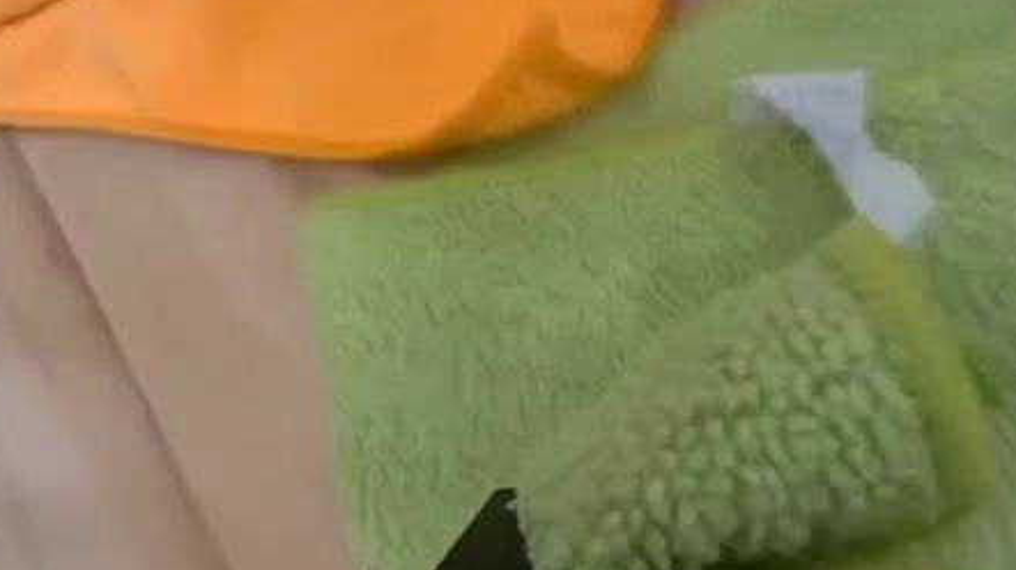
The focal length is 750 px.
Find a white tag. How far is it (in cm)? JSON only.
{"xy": [819, 99], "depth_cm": 11.8}
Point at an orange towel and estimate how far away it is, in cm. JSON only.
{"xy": [334, 65], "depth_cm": 16.6}
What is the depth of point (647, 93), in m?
0.138
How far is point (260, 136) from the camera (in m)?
0.177
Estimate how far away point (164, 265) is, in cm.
20.1
